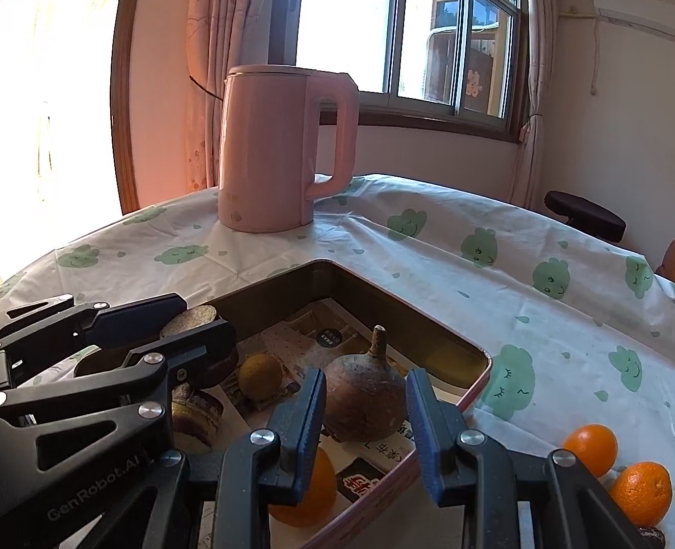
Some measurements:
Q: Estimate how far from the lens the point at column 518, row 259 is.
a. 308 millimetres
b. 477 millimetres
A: a
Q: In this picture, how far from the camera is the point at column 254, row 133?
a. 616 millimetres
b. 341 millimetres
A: b
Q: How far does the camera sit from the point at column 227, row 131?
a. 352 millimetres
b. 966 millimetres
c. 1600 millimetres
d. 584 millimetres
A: a
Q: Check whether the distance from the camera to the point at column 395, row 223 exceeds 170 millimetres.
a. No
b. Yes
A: b
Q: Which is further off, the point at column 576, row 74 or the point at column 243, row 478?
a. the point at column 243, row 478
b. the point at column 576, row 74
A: b
